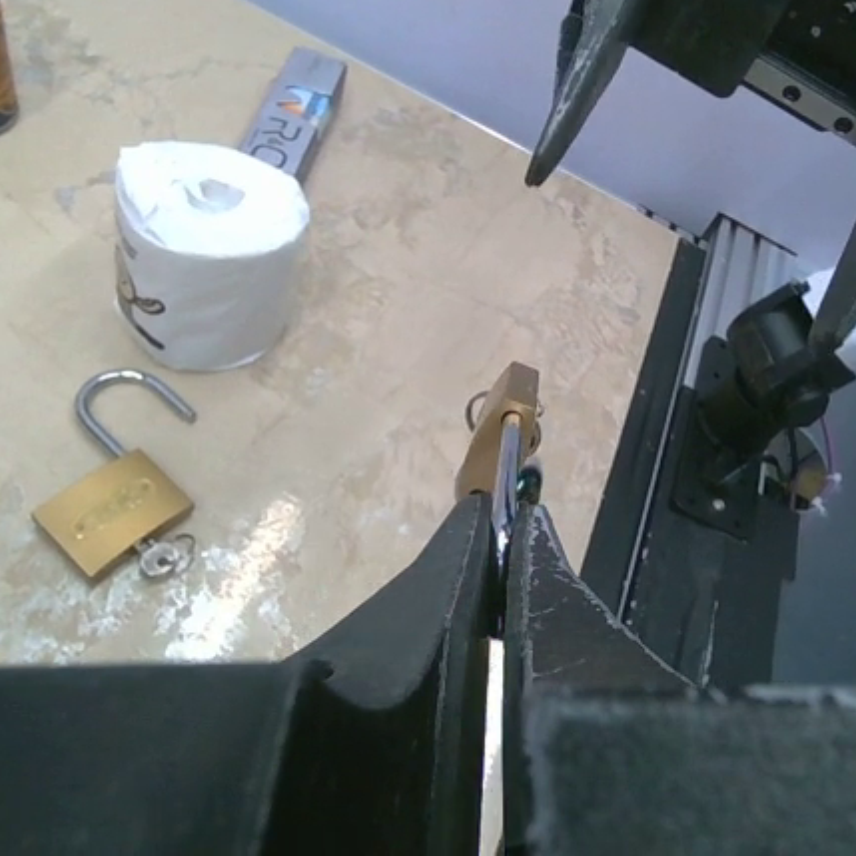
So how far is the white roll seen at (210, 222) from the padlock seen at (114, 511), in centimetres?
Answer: I'd say 17.4 centimetres.
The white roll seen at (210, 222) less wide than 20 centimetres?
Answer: yes
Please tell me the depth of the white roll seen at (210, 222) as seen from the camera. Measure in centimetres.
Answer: Maybe 45.2 centimetres.
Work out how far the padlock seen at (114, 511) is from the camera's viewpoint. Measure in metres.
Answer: It's roughly 0.435 metres from the lens.
